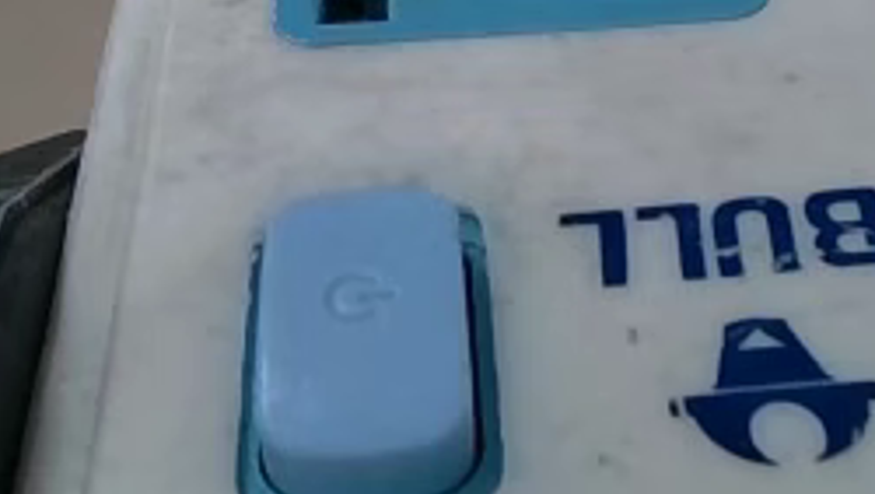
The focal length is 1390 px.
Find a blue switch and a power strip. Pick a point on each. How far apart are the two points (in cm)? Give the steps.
Blue switch: at (365, 383), depth ≈ 6.4 cm
Power strip: at (575, 383), depth ≈ 6.7 cm
Gap in the image plane ≈ 1.0 cm
Depth gap = 6.7 - 6.4 = 0.3 cm
Total distance = √(gap in the image plane² + depth gap²) = √(1.0² + 0.3²) = 1.0 cm
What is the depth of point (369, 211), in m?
0.072
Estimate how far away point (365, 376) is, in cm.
6.5
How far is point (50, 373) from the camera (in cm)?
6.9
